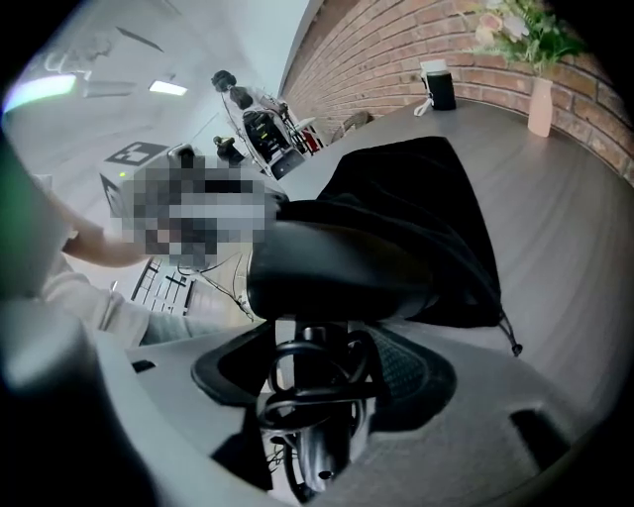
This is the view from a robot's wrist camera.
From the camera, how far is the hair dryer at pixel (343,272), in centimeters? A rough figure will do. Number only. 9
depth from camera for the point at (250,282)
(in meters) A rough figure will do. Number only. 0.08
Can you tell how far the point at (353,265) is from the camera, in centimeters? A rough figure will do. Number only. 9
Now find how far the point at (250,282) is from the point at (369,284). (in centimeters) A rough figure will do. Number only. 7
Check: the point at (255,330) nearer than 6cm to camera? no
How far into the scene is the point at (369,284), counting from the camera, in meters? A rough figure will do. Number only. 0.09
